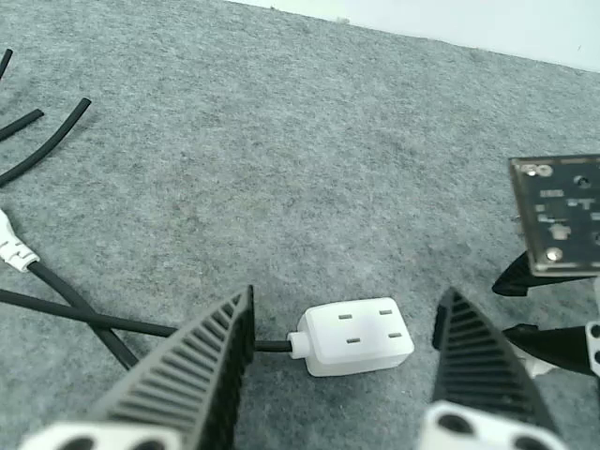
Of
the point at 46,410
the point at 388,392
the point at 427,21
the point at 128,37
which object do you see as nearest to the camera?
the point at 46,410

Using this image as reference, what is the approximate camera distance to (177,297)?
7.86 inches

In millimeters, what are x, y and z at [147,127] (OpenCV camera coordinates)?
(-94, -61, 265)

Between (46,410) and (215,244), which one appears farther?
(215,244)

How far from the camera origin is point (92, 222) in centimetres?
21.2

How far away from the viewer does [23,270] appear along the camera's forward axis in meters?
0.184

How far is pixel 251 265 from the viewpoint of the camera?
222 millimetres

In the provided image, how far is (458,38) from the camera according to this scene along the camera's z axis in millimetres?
464

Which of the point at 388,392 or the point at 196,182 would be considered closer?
the point at 388,392

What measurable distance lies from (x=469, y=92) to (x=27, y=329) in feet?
1.321

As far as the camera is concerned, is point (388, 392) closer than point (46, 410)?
No

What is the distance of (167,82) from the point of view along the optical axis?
298mm

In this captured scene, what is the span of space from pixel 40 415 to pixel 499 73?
0.489m

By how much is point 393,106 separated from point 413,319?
0.201 meters

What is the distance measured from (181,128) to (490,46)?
0.383 meters

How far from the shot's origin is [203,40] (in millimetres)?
345

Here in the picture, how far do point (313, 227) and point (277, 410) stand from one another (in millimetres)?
106

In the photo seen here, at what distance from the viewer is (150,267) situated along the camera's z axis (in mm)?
205

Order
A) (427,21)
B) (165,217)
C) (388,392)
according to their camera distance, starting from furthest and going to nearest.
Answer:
(427,21), (165,217), (388,392)

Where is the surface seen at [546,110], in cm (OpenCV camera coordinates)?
(25.2, -11.7, 43.1)

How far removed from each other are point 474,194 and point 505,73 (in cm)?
22.4

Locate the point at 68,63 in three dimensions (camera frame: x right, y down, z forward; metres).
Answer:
(-0.153, -0.108, 0.284)

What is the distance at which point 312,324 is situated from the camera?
19.1 cm
